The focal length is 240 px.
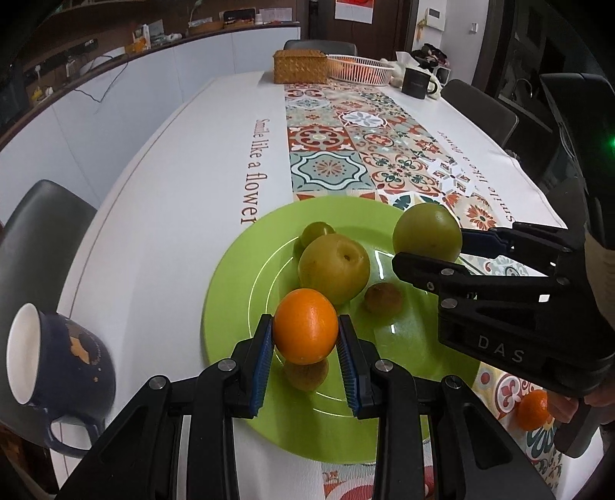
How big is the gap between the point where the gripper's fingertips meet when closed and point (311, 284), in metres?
0.028

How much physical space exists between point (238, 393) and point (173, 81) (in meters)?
1.839

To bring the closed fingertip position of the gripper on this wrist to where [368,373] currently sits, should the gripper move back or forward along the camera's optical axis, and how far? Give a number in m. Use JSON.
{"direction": "back", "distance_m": 0.060}

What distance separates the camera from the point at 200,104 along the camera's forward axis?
0.468 m

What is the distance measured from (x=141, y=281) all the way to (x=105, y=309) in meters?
0.053

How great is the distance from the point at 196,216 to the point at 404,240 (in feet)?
0.675

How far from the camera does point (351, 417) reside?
0.125 metres

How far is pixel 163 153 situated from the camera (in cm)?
32.3

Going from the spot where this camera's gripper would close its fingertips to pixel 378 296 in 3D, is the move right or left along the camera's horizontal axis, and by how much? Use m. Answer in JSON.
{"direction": "right", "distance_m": 0.052}

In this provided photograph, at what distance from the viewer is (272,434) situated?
111 millimetres

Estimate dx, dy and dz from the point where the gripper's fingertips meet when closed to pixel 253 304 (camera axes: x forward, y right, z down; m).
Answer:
(0.038, -0.038, -0.004)

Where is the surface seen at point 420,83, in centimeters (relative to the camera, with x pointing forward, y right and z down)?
(51.6, 36.2, -55.6)

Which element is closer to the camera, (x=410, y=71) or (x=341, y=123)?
(x=341, y=123)

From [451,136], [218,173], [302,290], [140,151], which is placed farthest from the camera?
[451,136]

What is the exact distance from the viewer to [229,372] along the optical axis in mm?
71

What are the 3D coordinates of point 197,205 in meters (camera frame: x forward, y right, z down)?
(0.245, -0.122, -0.064)

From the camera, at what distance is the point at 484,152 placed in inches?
15.10

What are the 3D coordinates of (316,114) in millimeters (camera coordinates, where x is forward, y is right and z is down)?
(394, 22, -284)

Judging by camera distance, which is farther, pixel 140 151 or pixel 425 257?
pixel 140 151

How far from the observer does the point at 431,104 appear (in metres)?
0.545

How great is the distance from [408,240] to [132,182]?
1.243ft

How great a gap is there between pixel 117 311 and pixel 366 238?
248mm

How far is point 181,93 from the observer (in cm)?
123.1

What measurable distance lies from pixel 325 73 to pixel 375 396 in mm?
764

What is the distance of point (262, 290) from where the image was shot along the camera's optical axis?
17.6 cm

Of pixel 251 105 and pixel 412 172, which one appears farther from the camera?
pixel 251 105

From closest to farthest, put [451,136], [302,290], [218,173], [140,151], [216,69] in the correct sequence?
1. [302,290]
2. [218,173]
3. [140,151]
4. [451,136]
5. [216,69]
